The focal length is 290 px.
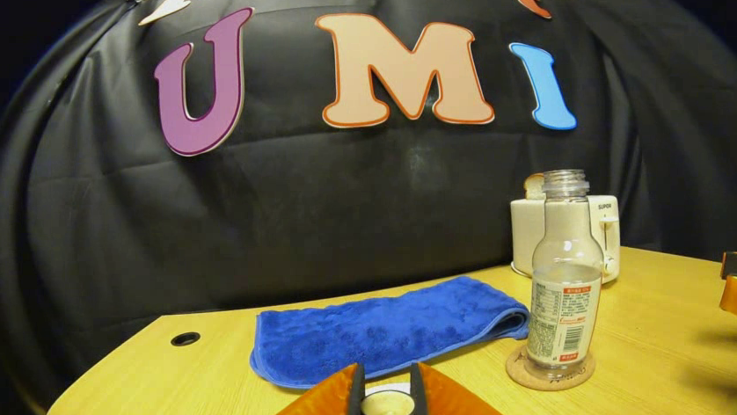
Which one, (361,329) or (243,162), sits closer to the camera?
(361,329)

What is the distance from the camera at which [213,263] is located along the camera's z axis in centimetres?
46.8

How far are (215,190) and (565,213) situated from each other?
52.1 cm

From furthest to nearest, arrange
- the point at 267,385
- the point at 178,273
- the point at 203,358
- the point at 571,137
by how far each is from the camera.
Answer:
1. the point at 571,137
2. the point at 178,273
3. the point at 203,358
4. the point at 267,385

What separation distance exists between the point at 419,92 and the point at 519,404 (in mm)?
542

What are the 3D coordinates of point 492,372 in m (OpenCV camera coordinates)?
(0.113, 0.167, 0.196)

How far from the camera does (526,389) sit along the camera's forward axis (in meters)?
0.157

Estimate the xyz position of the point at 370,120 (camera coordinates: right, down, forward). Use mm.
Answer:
(2, -177, 478)

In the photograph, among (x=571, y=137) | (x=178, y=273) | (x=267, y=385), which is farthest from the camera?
(x=571, y=137)

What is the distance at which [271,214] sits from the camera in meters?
0.483

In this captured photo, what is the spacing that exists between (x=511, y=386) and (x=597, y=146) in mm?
726

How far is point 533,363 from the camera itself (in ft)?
0.563

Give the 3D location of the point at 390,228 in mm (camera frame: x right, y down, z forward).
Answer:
(39, 42, 510)

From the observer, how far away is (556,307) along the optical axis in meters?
0.159

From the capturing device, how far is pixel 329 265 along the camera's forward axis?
503mm

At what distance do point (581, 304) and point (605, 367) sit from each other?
0.098m

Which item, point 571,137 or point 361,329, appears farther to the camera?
point 571,137

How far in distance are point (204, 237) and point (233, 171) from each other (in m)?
0.149

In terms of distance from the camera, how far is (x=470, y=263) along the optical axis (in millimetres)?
538

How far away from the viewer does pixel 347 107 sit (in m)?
0.470

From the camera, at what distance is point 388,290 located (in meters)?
0.509

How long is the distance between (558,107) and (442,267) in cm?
52.0
